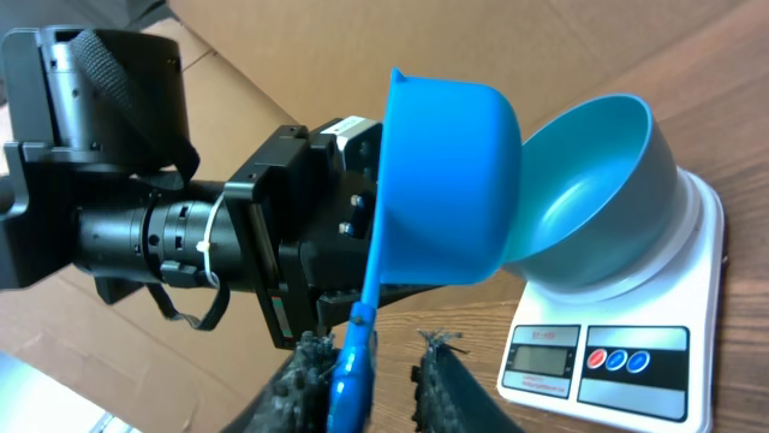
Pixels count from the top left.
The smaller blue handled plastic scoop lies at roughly 121 mm from the camera.
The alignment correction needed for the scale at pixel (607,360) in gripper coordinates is 154 mm right and 129 mm down.
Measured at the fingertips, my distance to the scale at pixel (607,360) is 238 mm.
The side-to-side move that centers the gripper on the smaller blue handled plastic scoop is 21 mm right.
